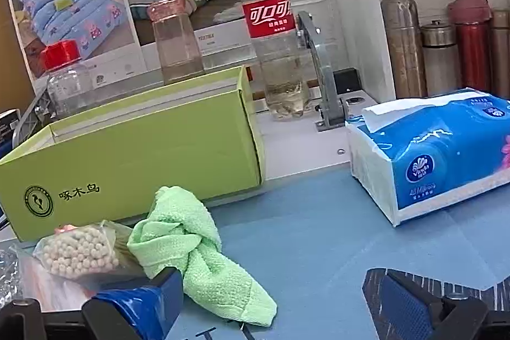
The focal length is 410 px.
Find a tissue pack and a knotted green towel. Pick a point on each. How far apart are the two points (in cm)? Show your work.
Tissue pack: at (442, 151), depth ≈ 27.0 cm
Knotted green towel: at (196, 249), depth ≈ 27.2 cm
Offset across the image ≈ 18.2 cm
Depth offset = 27.2 − 27.0 = 0.2 cm
Distance = √(offset across the image² + depth offset²) = √(18.2² + 0.2²) = 18.2 cm
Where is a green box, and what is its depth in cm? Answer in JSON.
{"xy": [141, 157], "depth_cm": 34.3}
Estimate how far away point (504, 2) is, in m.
0.620
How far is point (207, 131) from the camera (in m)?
0.339
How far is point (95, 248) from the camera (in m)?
0.241
